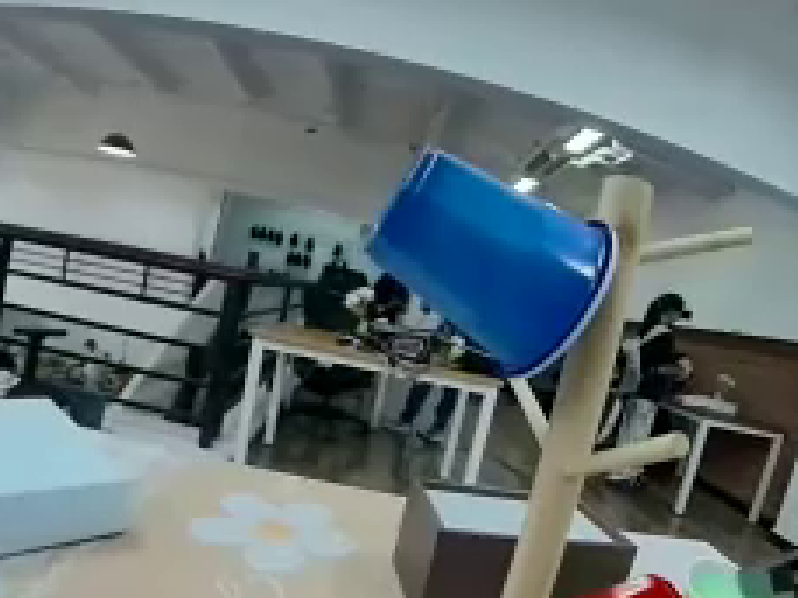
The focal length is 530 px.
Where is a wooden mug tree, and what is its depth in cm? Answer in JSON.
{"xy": [565, 442], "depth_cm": 21.6}
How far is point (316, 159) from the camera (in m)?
4.830
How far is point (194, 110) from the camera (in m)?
4.496
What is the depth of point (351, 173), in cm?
491.6
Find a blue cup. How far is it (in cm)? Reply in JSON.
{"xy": [502, 264], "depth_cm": 17.3}
